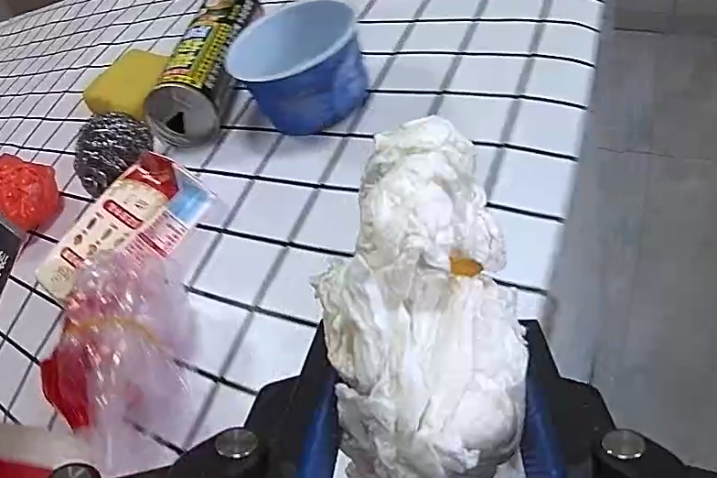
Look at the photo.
is the blue bowl at pixel (300, 70) more than 20 cm across
Answer:
no
In comparison to the crumpled white tissue wad, how is the blue bowl at pixel (300, 70) placed relative to the camera: farther or closer?
Answer:
farther
To reach the blue bowl at pixel (300, 70), does the crumpled white tissue wad need to go left or right, judging by the image?
Answer:
left
Given the crumpled white tissue wad, is the blue bowl at pixel (300, 70) down or up from it in the picture?
Answer:
up
